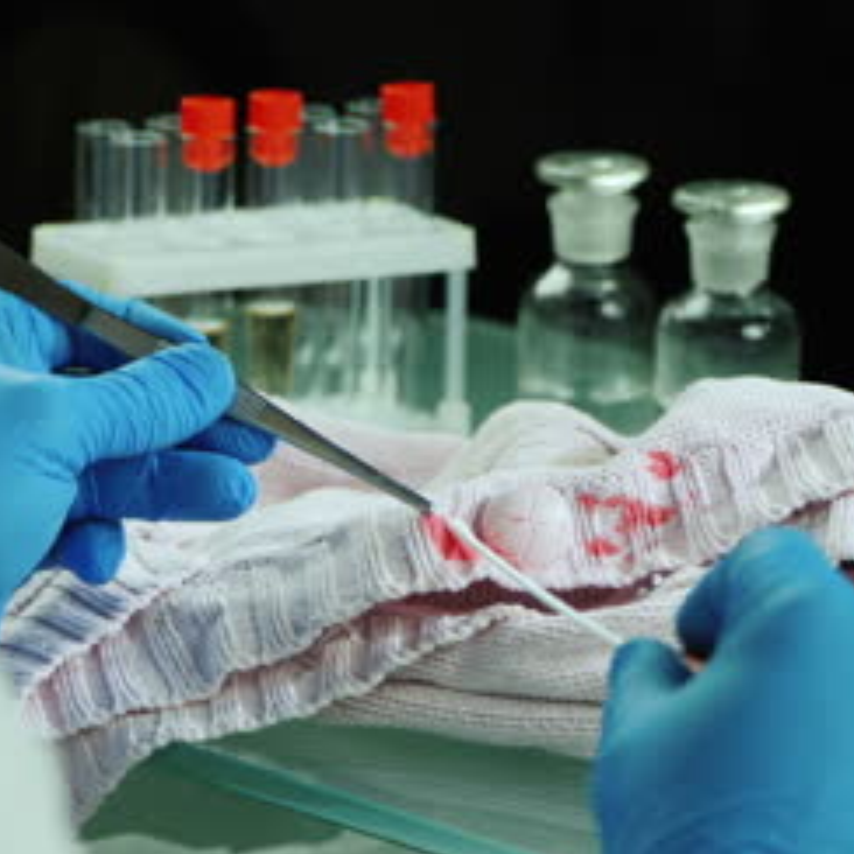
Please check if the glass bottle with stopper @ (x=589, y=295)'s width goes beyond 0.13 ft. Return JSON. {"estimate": true}
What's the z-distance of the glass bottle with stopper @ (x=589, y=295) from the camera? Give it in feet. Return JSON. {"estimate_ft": 5.1}
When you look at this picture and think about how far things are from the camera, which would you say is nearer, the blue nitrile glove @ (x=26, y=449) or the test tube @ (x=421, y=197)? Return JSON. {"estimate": "blue nitrile glove"}
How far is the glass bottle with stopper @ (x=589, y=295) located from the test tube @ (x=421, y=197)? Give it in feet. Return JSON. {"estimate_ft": 0.3}
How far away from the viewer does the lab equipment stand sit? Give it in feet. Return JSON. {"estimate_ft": 5.0}
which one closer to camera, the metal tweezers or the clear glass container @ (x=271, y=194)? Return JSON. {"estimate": "metal tweezers"}
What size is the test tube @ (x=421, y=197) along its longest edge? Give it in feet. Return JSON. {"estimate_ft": 0.5}
